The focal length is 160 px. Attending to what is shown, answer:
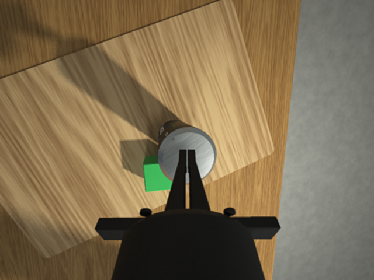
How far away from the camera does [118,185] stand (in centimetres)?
26.8

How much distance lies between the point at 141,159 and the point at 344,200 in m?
1.583

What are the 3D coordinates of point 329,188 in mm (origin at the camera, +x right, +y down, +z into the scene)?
(1006, 343, 1140)

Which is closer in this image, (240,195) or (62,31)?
(62,31)

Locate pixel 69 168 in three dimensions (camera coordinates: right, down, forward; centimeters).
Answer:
(-18.2, 4.5, 25.1)

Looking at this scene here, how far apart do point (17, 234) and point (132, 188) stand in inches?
7.48

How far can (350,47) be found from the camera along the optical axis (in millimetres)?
978

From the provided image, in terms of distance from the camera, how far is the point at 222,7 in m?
0.248

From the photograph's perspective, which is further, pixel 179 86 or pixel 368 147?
pixel 368 147

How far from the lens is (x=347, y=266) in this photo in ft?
4.301

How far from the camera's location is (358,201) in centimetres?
121.0

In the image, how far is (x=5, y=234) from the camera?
0.254 metres

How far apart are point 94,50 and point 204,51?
6.33 inches

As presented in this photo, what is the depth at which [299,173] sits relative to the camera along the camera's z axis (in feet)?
3.519

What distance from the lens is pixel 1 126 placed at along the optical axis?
0.743ft

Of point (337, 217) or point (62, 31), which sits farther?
point (337, 217)

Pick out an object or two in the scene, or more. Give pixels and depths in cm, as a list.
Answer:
- can (187, 142): 13.7 cm
- cube (154, 175): 23.2 cm

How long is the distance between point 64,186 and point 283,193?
121.0 centimetres
